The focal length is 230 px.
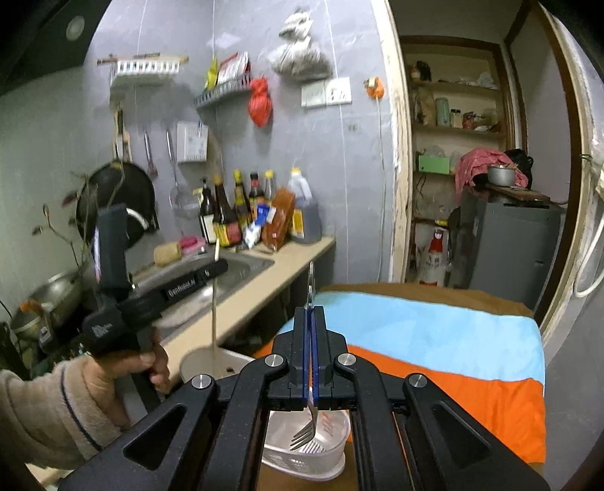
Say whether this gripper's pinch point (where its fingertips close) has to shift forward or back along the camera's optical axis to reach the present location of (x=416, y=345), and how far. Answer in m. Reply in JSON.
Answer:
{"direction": "forward", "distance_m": 0.208}

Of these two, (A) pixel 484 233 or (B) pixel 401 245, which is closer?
(B) pixel 401 245

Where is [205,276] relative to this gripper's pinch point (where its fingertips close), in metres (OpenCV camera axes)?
(-0.095, -0.016, 0.080)

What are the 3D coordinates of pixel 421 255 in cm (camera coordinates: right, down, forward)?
(97.5, 0.5, 175.8)

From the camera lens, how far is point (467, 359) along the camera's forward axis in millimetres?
284

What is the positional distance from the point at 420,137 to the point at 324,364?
2.042 m

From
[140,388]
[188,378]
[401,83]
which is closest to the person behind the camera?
[140,388]

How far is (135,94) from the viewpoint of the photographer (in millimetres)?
520

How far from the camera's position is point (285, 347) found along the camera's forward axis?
0.304 feet

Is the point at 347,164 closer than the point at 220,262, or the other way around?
the point at 220,262

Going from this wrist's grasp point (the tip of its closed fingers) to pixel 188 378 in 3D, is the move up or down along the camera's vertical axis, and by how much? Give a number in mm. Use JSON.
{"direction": "down", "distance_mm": 93}

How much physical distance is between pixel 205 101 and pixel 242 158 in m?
0.307

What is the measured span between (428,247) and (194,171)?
1.596 meters

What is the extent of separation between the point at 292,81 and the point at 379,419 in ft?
2.882

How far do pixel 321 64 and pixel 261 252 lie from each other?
0.648 metres

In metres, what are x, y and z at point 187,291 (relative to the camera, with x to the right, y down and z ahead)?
(-0.097, 0.030, 0.174)

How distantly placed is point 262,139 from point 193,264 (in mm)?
537

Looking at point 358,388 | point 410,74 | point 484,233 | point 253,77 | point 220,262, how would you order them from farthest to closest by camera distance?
1. point 410,74
2. point 484,233
3. point 253,77
4. point 220,262
5. point 358,388

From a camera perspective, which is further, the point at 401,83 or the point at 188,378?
the point at 401,83

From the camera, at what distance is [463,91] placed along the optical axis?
3.870 feet

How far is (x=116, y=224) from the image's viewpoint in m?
0.139

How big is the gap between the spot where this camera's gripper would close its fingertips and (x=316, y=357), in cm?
4.6

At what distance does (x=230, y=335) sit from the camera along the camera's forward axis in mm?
441

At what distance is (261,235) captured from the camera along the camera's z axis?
2.645 ft

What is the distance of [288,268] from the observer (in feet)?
2.142

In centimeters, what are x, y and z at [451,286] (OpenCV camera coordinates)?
(106.5, 22.7, 141.7)

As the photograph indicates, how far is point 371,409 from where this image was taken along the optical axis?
2.12 inches
